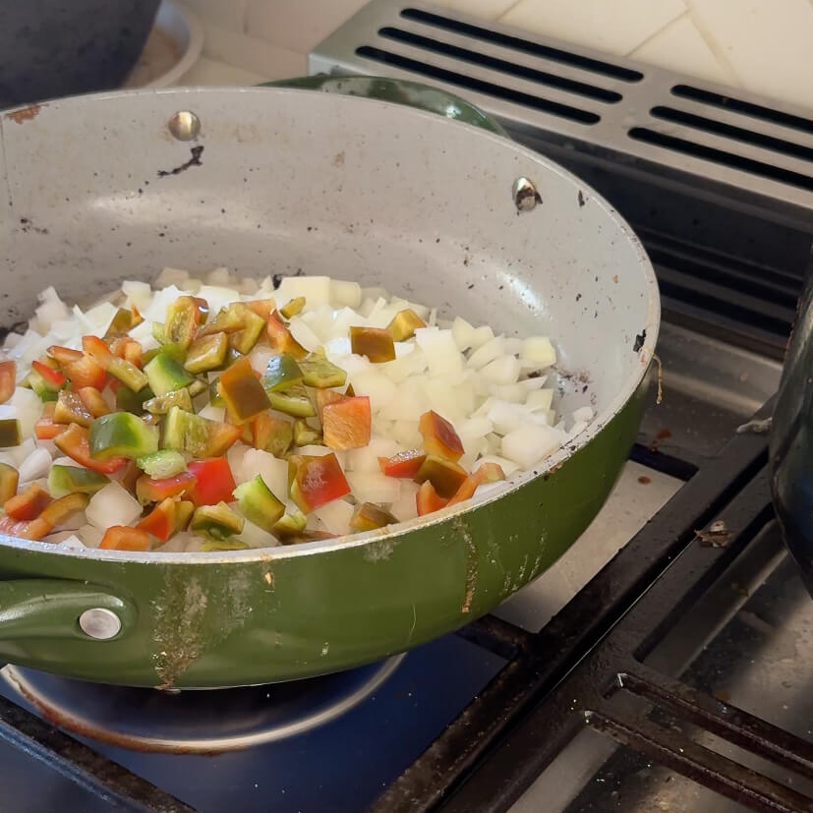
The camera sees the chopped vegetable pile at a depth of sixty-eight centimetres.
The stove burner near 196,708 lies at a distance from the vent slot on stove near 477,86 of about twenty-eight centimetres.
The direct distance between the chopped vegetable pile near 217,417 and pixel 782,14 works out to twenty-five centimetres.
The depth of the stove burner near 196,708 is sixty-five centimetres.
Measured from the camera, the vent slot on stove near 477,86 is eighty-one centimetres away.
The real-world distance between pixel 75,444 and pixel 53,21 is approximately twenty-three centimetres.
The camera is separated from pixel 782,14 by seventy-seven centimetres.
